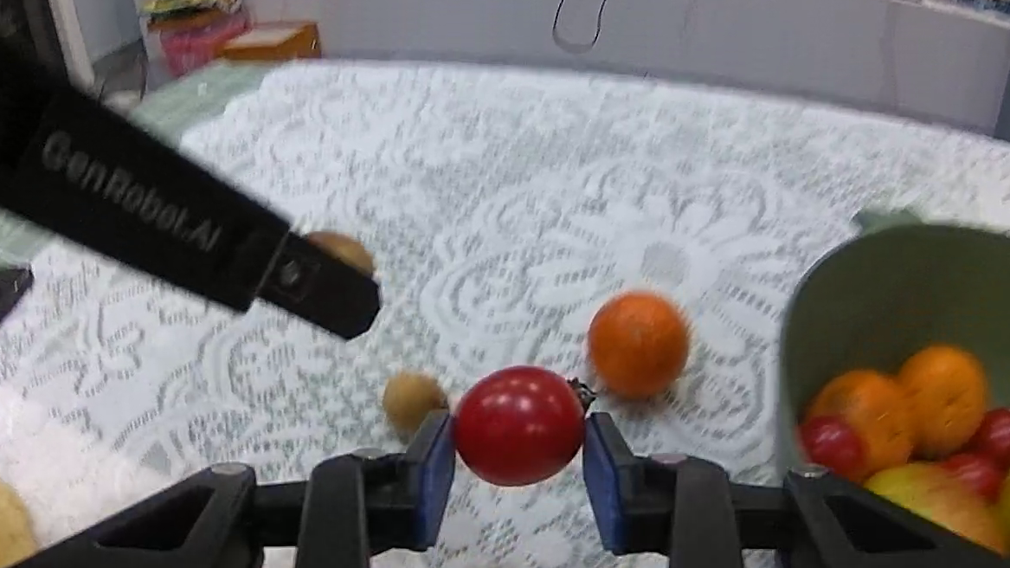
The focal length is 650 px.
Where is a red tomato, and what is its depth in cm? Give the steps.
Pixel: (518, 426)
Endpoints: (505, 485), (533, 366)
Apparent size = sqrt((533 - 505)^2 + (485 - 366)^2) = 122 px
Actual size ≈ 2.8 cm
Distance = focal length * actual size / apparent size = 650 * 2.8 / 122 = 14.9 cm
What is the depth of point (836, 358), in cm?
22.9
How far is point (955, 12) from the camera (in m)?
1.272
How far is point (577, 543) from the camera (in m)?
0.221
